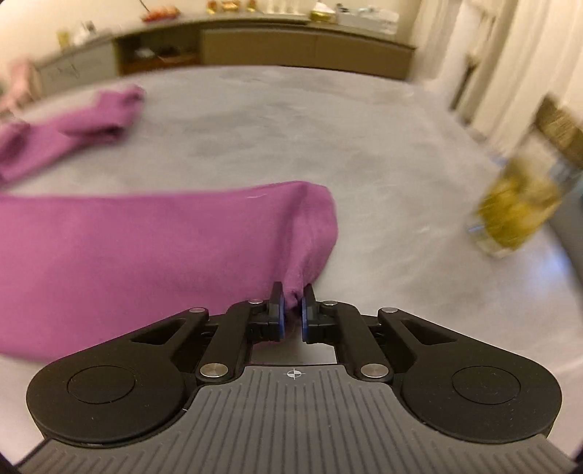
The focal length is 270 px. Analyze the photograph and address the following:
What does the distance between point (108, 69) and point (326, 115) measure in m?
1.49

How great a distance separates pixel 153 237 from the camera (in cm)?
18.1

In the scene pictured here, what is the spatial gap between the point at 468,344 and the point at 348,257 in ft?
0.47

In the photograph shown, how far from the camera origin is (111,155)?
9.99 inches

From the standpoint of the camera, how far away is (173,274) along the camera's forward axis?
0.15 m

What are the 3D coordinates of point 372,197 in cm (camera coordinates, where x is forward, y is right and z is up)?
(25.0, 7.2, 3.5)

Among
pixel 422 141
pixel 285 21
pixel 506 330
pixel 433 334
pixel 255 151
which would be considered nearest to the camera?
pixel 433 334

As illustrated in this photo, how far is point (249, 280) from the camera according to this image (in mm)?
157

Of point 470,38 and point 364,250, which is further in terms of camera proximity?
point 470,38

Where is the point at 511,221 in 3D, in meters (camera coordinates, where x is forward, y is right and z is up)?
(0.192, 0.196, 0.012)

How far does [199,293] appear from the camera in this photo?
0.492 feet

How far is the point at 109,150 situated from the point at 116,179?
6.5cm

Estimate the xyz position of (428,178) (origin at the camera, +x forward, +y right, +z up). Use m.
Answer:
(0.281, 0.151, 0.064)

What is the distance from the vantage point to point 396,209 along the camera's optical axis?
0.799ft

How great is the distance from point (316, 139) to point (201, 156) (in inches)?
5.05

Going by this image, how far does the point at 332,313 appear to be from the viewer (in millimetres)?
99

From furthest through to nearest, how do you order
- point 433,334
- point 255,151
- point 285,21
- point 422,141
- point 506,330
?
point 285,21, point 422,141, point 255,151, point 506,330, point 433,334

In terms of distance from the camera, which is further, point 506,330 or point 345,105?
point 345,105

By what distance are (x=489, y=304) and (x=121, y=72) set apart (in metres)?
1.76

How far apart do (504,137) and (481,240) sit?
1.61m

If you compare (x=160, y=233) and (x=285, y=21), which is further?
(x=285, y=21)

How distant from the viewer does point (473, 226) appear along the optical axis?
235mm

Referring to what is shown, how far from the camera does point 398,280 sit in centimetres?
19.8
